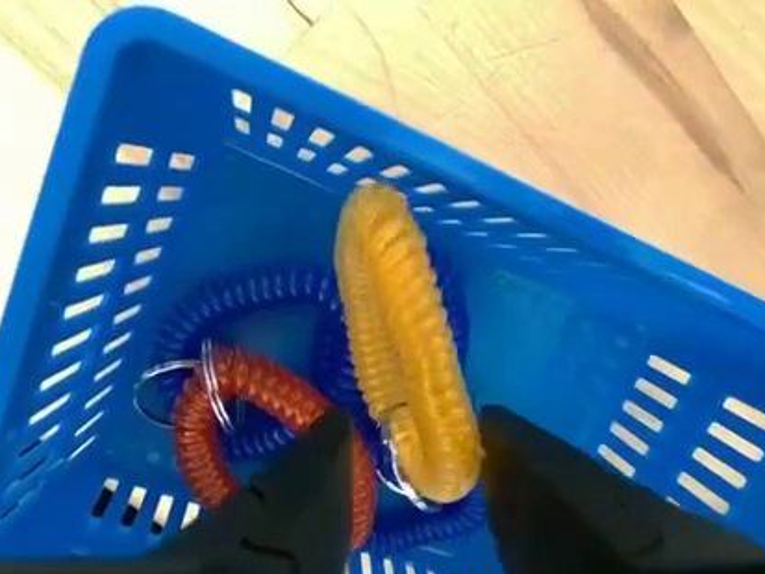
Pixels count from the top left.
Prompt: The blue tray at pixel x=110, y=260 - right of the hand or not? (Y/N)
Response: N

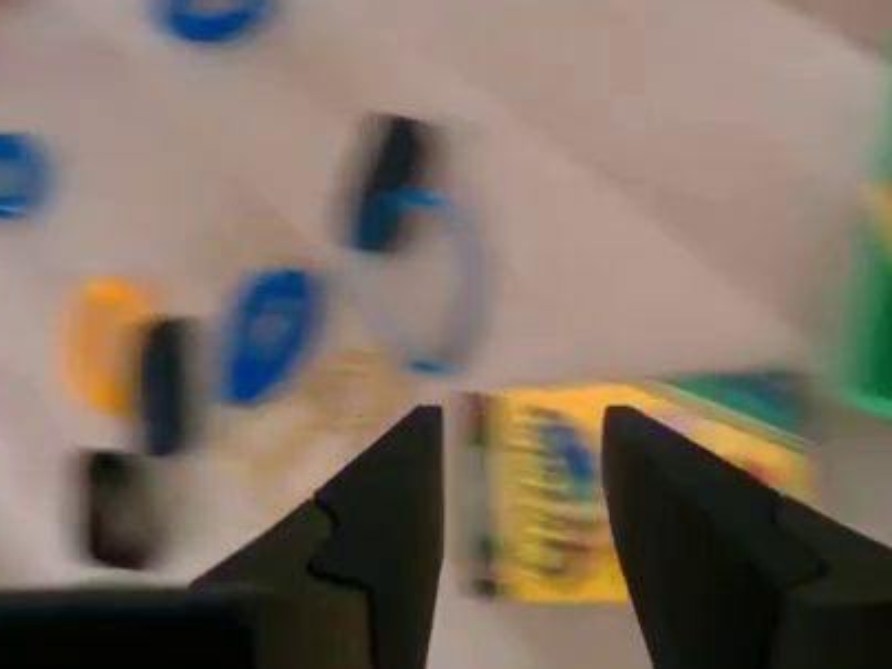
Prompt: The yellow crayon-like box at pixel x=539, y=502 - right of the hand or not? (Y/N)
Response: Y

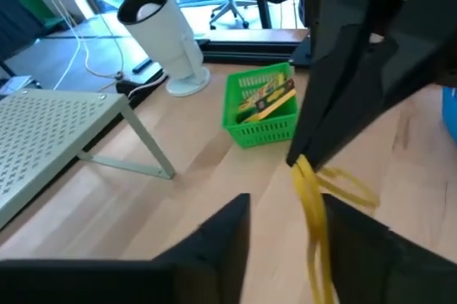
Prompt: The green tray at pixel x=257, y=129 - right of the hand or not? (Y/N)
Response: N

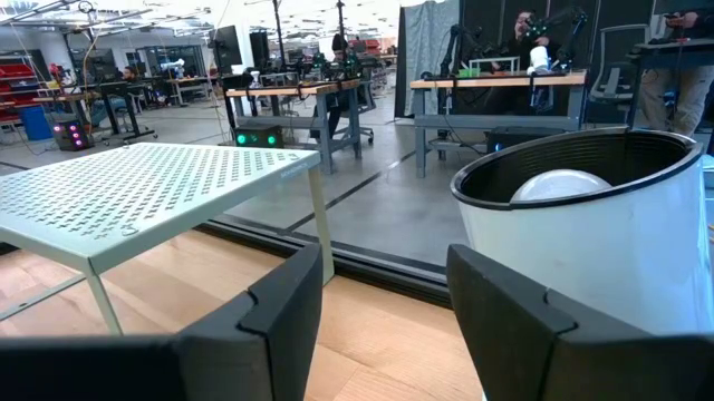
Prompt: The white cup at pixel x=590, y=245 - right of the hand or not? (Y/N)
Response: Y

